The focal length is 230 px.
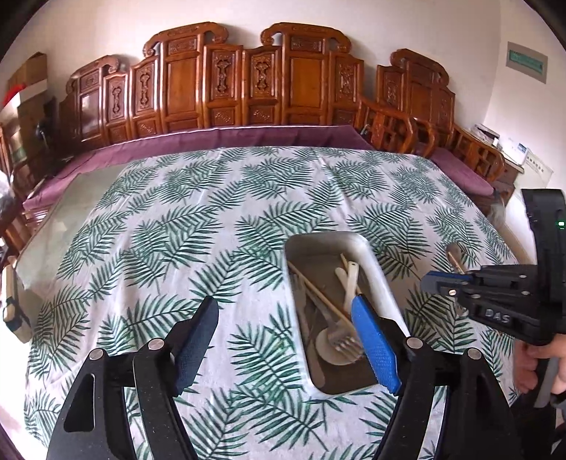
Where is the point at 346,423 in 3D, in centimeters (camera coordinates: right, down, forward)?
(7.1, 21.3, 17.4)

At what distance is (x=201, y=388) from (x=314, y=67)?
4.690ft

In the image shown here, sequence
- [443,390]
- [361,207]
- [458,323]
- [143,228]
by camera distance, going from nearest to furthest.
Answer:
[443,390], [458,323], [143,228], [361,207]

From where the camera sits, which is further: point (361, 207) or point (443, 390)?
point (361, 207)

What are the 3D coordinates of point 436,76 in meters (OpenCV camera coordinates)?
(1.073, -1.108, 1.037)

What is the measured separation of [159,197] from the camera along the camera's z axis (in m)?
0.455

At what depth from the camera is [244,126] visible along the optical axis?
1162mm

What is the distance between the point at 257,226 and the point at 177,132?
1070mm

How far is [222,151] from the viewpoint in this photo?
625mm

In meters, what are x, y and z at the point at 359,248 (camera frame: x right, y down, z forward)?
(0.113, 0.027, 0.320)

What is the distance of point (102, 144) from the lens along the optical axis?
1.065m

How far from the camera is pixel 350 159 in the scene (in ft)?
2.084

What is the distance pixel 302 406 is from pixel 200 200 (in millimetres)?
409

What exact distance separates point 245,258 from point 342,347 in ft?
0.639

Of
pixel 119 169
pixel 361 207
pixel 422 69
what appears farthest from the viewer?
pixel 422 69

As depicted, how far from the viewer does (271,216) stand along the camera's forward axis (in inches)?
16.57

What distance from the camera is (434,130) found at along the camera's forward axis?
2.454 ft

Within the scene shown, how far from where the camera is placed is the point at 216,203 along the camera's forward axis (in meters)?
0.443

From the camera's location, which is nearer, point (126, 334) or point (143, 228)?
point (126, 334)

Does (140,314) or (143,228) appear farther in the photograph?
(143,228)

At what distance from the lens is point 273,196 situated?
467mm

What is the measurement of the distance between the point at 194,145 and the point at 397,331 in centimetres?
108.7

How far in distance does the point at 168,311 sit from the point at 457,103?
2123 mm
